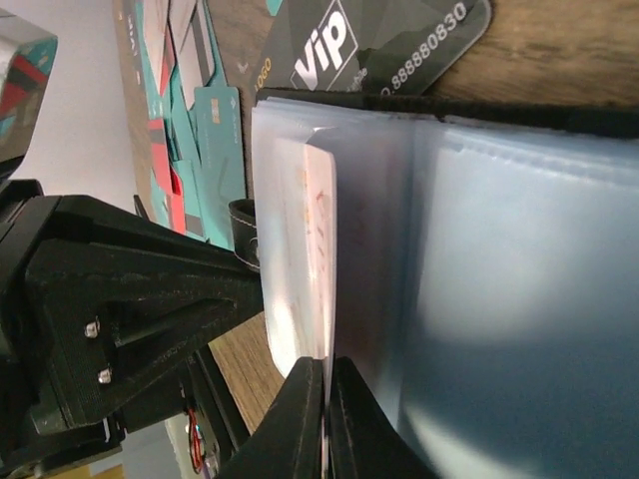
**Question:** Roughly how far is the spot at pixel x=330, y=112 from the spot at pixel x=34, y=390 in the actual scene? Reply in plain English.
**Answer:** About 12.5 cm apart.

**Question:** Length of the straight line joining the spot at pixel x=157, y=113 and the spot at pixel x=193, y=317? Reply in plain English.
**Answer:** roughly 19.9 cm

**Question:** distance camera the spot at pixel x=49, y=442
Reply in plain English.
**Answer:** Close to 28.1 cm.

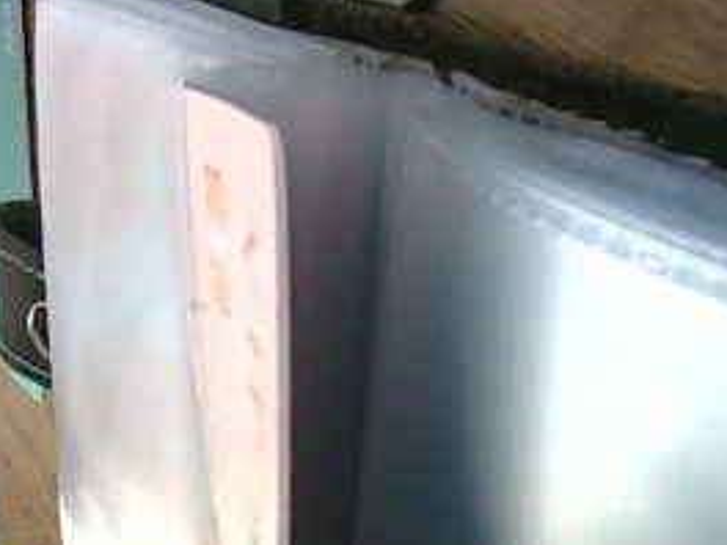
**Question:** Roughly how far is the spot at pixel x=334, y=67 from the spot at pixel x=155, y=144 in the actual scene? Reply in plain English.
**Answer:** About 2.3 cm apart.

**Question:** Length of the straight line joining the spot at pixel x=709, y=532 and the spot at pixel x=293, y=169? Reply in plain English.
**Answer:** roughly 3.8 cm

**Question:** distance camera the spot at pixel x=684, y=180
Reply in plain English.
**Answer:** Close to 6.5 cm.

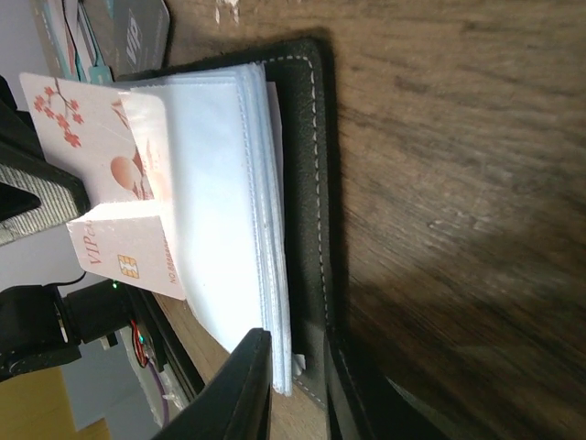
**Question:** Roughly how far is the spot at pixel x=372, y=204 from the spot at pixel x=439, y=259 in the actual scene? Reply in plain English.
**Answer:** About 1.7 cm apart.

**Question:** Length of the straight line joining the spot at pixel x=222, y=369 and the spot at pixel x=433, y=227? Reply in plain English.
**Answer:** roughly 4.8 cm

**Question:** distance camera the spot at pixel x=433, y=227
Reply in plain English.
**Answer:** Close to 6.4 cm.

